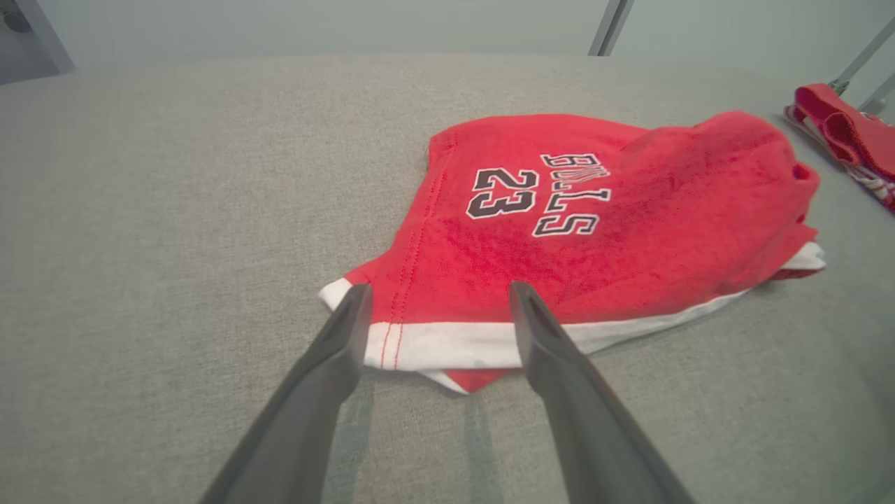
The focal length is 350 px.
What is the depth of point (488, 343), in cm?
14.1
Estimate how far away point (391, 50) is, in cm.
64.2
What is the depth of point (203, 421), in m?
0.132
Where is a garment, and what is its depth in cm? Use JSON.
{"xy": [641, 219], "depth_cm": 14.8}
